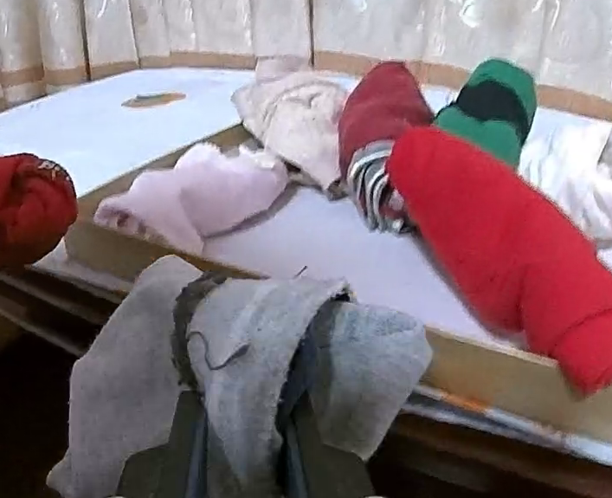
Which object has the greater depth, the point at 219,485 or the shallow cardboard tray located at 537,376? Answer: The shallow cardboard tray located at 537,376
Give the depth of the point at 209,139 relative to the camera. Answer: 39.9 centimeters
Which one is more in the foreground, the point at 529,175 or the point at 518,217? Answer: The point at 518,217
